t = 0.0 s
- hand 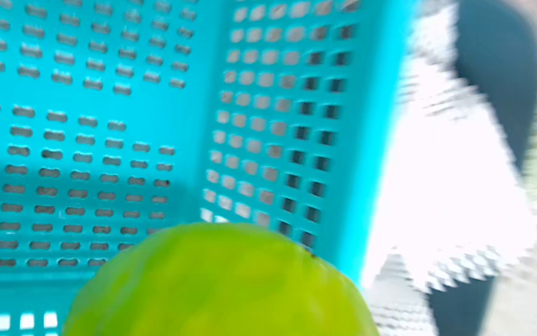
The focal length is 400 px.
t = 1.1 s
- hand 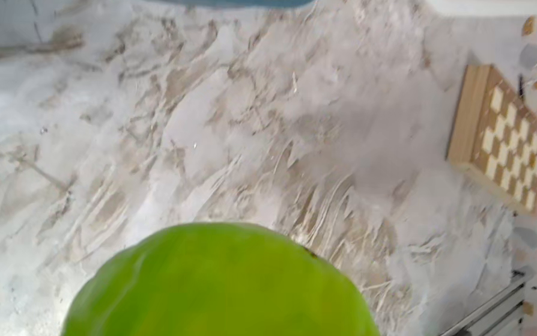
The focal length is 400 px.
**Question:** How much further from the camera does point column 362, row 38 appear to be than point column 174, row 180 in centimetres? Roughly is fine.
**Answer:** 12 cm.

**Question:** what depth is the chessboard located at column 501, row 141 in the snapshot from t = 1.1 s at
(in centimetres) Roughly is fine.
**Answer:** 56 cm.

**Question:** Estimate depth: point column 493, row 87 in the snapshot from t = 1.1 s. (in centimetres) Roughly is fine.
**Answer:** 54 cm.

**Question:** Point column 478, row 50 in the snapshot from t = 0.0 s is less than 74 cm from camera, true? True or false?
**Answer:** True.

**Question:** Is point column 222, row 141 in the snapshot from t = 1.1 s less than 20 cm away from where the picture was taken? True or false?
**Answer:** False.

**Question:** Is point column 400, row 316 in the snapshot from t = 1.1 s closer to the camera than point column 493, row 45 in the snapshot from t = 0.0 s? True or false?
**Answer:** False.

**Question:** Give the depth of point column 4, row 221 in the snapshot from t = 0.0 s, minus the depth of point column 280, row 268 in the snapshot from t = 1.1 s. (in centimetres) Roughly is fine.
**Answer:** 11 cm.

